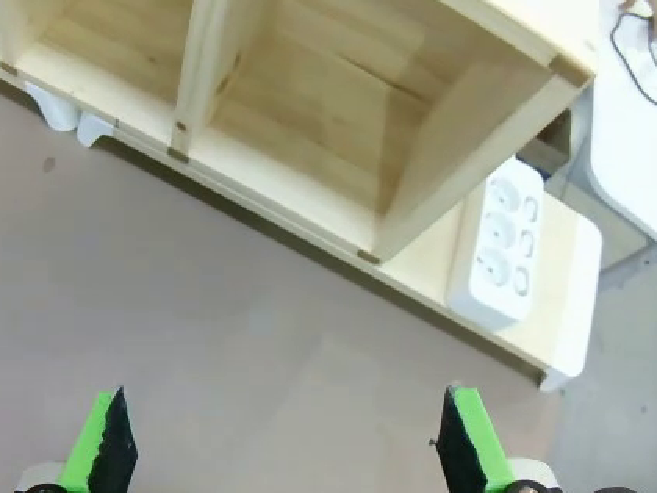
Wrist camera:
How far from the camera would you say the spot at pixel (646,329) is, in cm? Reply in plain English.
Answer:
Estimated at 196.5 centimetres.
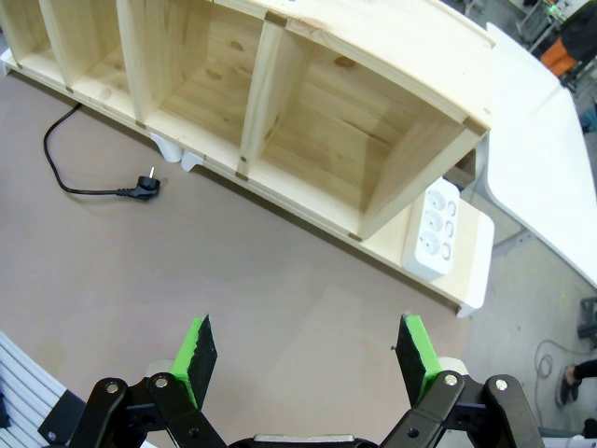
How far from the camera would you say the spot at pixel (130,156) is, in cm? Reply in plain English.
Answer:
Estimated at 52.1 centimetres.
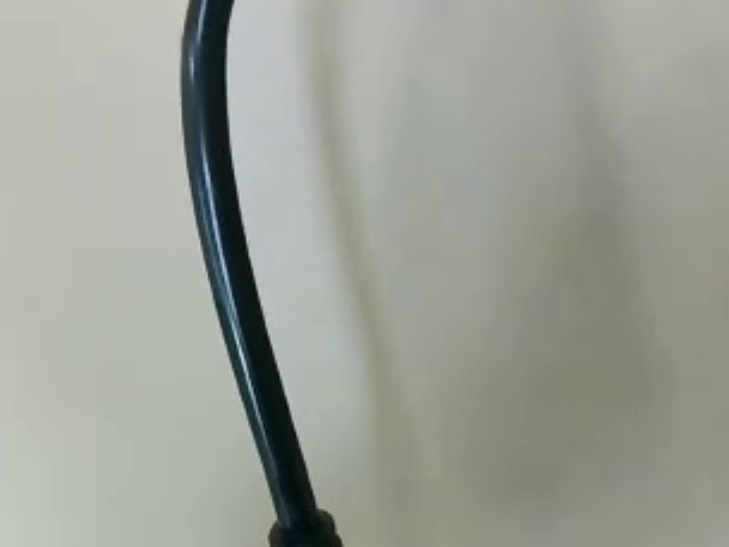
How far from the camera would you say the spot at pixel (639,44) is, in cm? Reply in plain English.
Answer:
Estimated at 18.4 centimetres.
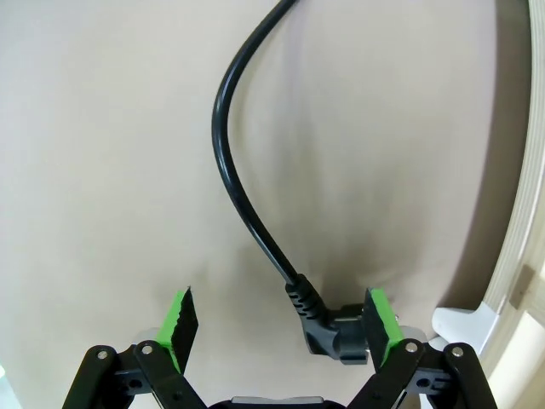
How far from the camera would you say the black plug located at (331,327) is, in cm? Reply in plain English.
Answer:
Estimated at 15.3 centimetres.
